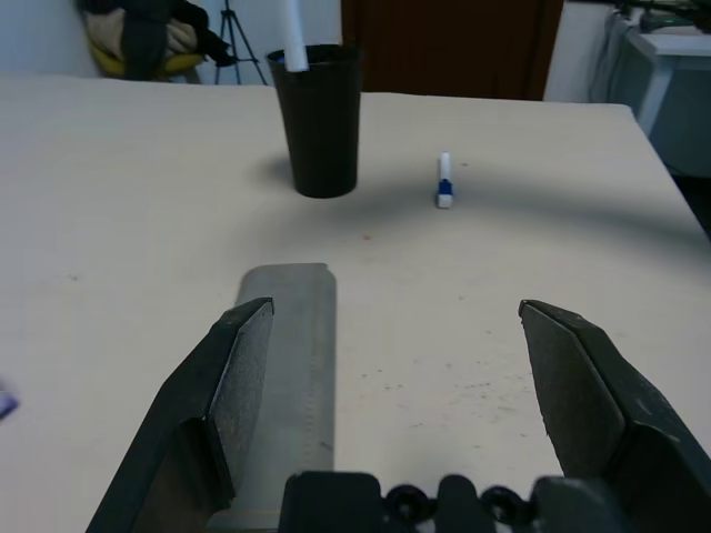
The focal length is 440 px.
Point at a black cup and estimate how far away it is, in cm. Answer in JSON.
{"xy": [320, 117], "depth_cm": 34.2}
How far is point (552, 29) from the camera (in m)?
1.654
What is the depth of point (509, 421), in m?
0.201
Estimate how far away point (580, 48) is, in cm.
172.2
